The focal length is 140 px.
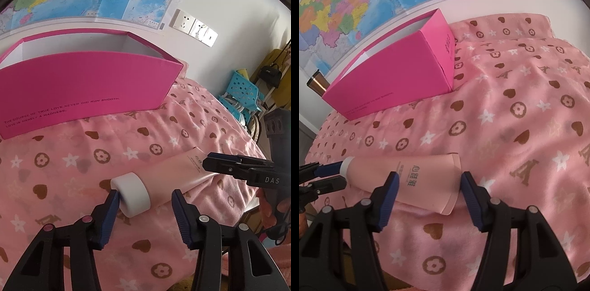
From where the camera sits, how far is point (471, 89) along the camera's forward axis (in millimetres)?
178

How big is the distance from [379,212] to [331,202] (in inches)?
8.09

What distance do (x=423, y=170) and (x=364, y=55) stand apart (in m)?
0.45

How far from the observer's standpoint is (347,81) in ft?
0.59

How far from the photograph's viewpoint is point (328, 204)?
0.17m

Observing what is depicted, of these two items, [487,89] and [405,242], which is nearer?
[405,242]

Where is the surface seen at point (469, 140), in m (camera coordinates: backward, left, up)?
(-0.144, -0.026, 0.005)

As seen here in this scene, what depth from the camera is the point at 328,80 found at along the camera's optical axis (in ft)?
1.55

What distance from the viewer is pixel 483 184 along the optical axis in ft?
0.37

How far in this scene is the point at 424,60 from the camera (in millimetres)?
153

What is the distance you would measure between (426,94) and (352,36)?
43.2cm

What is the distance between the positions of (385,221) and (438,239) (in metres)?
0.06

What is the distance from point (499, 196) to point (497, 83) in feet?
0.47

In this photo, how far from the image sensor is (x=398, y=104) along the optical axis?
0.23 meters

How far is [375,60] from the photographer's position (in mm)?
149

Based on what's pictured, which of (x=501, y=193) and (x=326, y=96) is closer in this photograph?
(x=501, y=193)

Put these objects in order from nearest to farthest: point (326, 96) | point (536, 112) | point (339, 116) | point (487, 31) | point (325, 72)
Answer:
point (536, 112)
point (326, 96)
point (487, 31)
point (339, 116)
point (325, 72)

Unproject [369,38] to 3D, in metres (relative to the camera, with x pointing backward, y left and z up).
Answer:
(-0.314, 0.246, 0.367)

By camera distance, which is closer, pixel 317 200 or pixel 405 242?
pixel 405 242

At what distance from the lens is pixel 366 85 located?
192 mm

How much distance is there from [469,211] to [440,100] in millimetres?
156

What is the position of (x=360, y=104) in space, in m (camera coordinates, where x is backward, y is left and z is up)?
(-0.240, 0.172, 0.085)

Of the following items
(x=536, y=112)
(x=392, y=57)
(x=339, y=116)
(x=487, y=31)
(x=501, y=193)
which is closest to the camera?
(x=501, y=193)
